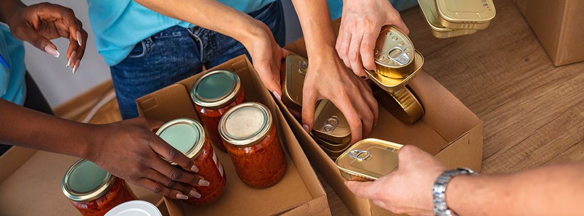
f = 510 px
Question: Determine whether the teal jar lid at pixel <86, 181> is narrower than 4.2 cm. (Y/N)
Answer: N

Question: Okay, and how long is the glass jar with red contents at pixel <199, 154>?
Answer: 12.3 cm

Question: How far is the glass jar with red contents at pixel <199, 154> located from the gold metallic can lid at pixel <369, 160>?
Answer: 22.2 cm

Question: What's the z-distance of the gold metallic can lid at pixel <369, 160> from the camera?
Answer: 61.9 cm

